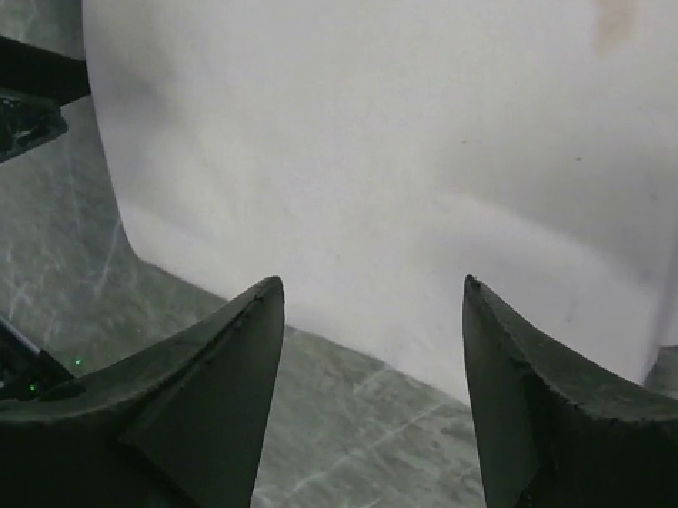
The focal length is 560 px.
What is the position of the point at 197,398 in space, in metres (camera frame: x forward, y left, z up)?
(0.088, 0.021, -0.022)

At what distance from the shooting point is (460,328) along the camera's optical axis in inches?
7.99

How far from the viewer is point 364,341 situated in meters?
0.23

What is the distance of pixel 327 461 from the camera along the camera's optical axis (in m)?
0.34

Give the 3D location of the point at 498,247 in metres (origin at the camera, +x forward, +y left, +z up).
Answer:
(0.183, -0.053, 0.002)

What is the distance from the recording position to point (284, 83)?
0.680 feet

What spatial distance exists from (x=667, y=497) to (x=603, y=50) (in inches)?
5.03

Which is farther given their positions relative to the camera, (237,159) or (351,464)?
(351,464)

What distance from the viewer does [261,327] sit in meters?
0.13

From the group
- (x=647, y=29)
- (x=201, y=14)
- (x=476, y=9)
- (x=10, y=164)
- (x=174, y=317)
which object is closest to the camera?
(x=647, y=29)

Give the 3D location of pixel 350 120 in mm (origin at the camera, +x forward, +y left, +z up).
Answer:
(195, -4, 47)

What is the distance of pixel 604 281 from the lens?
17.2 cm

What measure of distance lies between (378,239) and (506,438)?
0.12m

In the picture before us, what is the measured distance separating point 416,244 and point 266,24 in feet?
0.32

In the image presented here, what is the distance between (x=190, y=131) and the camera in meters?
0.24

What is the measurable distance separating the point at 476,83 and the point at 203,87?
118 millimetres

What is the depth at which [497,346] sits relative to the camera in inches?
3.83

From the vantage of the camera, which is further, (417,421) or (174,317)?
(174,317)

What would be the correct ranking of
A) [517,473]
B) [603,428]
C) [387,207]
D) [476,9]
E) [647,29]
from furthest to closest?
1. [387,207]
2. [476,9]
3. [647,29]
4. [517,473]
5. [603,428]

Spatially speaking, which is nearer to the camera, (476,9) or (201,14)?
(476,9)

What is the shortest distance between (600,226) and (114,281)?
1.114 ft

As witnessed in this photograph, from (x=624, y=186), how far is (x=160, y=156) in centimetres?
19.5

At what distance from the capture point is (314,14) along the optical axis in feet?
0.62
